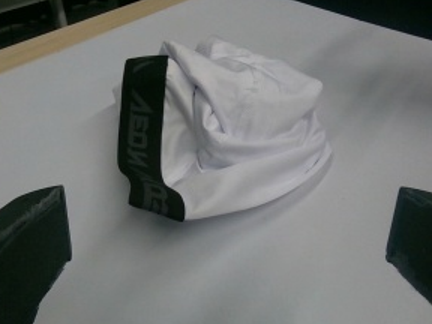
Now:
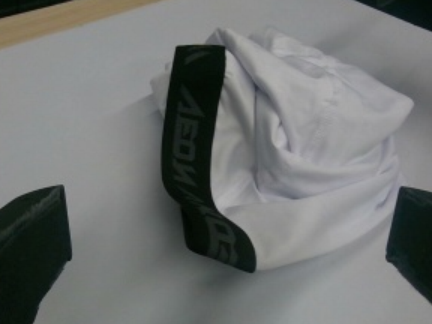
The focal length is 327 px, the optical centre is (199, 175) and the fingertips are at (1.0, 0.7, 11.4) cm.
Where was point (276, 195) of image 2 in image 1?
[214, 169]
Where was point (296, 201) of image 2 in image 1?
[223, 169]
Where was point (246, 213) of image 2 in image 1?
[186, 182]
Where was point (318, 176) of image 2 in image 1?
[245, 149]
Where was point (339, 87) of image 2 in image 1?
[259, 78]
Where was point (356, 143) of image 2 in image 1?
[276, 120]
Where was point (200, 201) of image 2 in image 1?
[148, 177]
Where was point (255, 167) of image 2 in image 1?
[197, 148]
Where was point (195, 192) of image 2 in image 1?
[146, 171]
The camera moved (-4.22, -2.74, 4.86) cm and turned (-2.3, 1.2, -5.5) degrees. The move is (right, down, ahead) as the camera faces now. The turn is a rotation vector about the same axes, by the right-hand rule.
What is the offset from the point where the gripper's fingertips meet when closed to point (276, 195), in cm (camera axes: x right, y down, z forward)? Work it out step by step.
Match in image 1: (214, 169)
Lens distortion: small
Without the rotation = (214, 169) rotated by (2.3, -1.2, 5.5) degrees = (208, 157)
Disparity in x = 208 − 276 = -68 px
Pixels from centre = 208 − 199 = 9 px
Depth = (focal length × move right − pixels from centre × move ahead) / disparity = (327 × (-4.22) − 9 × 4.86) / (-68) = (-1379.94 − 43.74) / (-68) = -1423.68 / (-68) = 20.9 cm
Right of the camera = (x − centre x) × depth / focal length = (276 − 199) × 20.9 / 327 = 4.9 cm
Down from the camera = (y − centre y) × depth / focal length = (195 − 175) × 20.9 / 327 = 1.3 cm
Offset = (right, down, depth) − fingertips = (4.9, 1.3, 20.9) − (1.0, 0.7, 11.4) = (3.9, 0.6, 9.5) cm
Between the fingers? no
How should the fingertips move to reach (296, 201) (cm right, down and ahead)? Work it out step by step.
Match in image 1: (223, 169)
Lens distortion: small
Without the rotation = (223, 169) rotated by (2.3, -1.2, 5.5) degrees = (217, 158)
Disparity in x = 217 − 296 = -79 px
Pixels from centre = 217 − 199 = 18 px
Depth = (focal length × move right − pixels from centre × move ahead) / disparity = (327 × (-4.22) − 18 × 4.86) / (-79) = (-1379.94 − 87.48) / (-79) = -1467.42 / (-79) = 18.6 cm
Right of the camera = (x − centre x) × depth / focal length = (296 − 199) × 18.6 / 327 = 5.5 cm
Down from the camera = (y − centre y) × depth / focal length = (201 − 175) × 18.6 / 327 = 1.5 cm
Offset = (right, down, depth) − fingertips = (5.5, 1.5, 18.6) − (1.0, 0.7, 11.4) = (4.5, 0.8, 7.2) cm
Between the fingers? no
